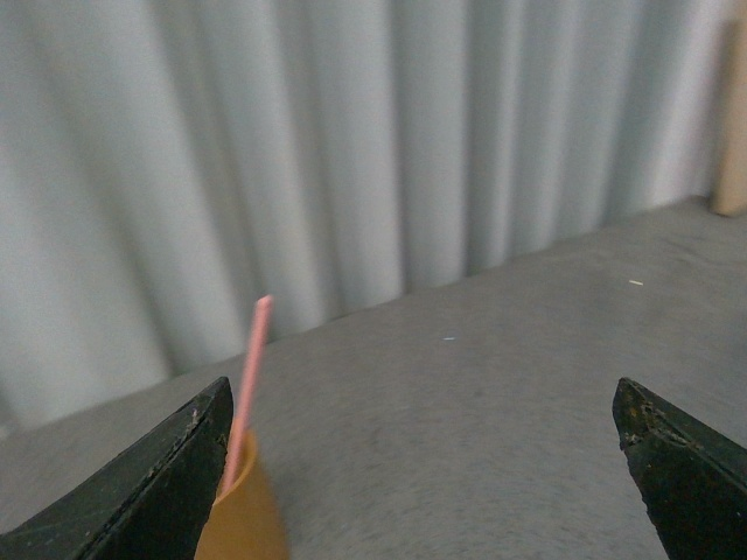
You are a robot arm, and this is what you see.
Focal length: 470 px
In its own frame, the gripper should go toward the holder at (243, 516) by 9 centimetres left and 21 centimetres down.
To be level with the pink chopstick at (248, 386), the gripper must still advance 15 centimetres.
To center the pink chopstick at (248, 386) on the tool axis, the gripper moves 9 centimetres left and 14 centimetres down.
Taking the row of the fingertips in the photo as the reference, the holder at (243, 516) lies below it.
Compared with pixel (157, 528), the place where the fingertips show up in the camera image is higher.
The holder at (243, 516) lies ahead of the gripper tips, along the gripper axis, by 11 centimetres.
